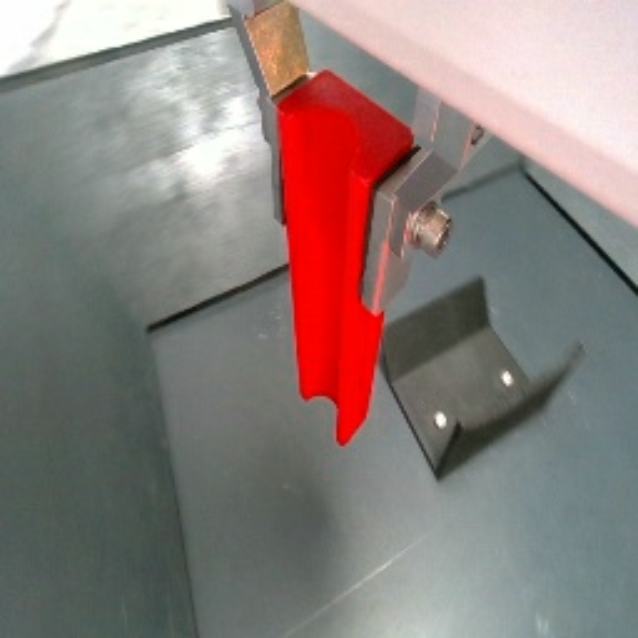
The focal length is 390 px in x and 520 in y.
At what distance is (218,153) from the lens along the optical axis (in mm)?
411

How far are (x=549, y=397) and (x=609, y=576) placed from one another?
10.8 centimetres

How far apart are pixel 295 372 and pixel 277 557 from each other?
129 millimetres

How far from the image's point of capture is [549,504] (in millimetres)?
320

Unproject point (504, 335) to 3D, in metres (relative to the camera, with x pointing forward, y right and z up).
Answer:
(0.401, 0.199, -0.011)

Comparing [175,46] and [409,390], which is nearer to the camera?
[409,390]

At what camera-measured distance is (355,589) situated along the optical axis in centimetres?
29.3

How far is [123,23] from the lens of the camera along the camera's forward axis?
17.04 inches

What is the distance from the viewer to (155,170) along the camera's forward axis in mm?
395

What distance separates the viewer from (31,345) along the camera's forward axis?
0.29 meters

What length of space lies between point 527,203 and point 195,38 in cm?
42.1

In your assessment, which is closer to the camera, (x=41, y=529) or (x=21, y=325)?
(x=41, y=529)

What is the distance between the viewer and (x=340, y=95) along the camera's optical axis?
0.13 m

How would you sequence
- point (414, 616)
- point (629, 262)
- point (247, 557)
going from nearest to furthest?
point (414, 616) → point (247, 557) → point (629, 262)

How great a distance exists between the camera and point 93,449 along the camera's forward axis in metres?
0.29

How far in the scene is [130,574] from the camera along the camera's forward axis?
0.26 m

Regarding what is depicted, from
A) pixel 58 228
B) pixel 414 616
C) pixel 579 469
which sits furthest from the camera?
pixel 58 228

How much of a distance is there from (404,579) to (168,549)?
0.18 metres

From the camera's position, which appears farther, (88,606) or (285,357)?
(285,357)

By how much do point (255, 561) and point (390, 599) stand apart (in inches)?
4.11

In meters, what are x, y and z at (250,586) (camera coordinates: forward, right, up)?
(0.295, -0.047, -0.152)

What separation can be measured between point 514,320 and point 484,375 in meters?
0.07

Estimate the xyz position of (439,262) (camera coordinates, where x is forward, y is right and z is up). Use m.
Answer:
(0.450, 0.148, 0.051)
